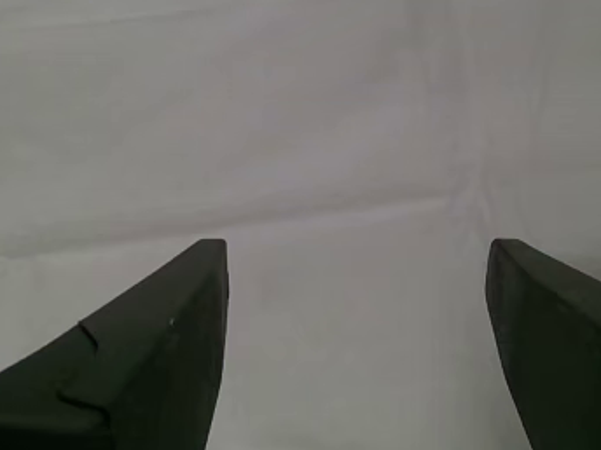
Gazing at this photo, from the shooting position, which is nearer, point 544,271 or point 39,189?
point 544,271

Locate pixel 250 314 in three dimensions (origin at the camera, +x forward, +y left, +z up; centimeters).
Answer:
(39.9, 2.8, -5.1)

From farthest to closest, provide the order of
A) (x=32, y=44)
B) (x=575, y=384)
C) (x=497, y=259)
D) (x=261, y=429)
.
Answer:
(x=32, y=44)
(x=261, y=429)
(x=497, y=259)
(x=575, y=384)

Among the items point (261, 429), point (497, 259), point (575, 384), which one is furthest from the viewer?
point (261, 429)

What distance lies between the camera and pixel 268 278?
1.330 feet

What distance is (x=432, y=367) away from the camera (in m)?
0.394

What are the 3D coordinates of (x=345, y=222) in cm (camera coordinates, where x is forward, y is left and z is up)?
(41.7, -2.7, 0.2)

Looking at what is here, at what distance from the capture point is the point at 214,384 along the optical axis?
97 millimetres

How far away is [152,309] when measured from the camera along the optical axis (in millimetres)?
78

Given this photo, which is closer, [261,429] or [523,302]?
[523,302]

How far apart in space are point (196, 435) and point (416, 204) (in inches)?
13.66

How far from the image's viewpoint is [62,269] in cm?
40.2

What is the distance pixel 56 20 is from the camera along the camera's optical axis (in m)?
0.453

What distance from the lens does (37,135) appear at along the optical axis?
1.403 feet

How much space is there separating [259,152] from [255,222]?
1.80 inches

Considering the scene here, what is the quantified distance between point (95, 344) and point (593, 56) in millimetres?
466

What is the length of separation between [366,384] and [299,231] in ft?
0.313

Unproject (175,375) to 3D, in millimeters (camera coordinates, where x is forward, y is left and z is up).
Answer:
(76, 14, -16)

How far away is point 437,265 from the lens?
411 mm

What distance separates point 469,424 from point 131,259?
211 mm

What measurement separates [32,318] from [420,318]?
0.221 meters

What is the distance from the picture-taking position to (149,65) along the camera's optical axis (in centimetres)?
44.5

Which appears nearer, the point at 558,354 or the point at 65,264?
the point at 558,354
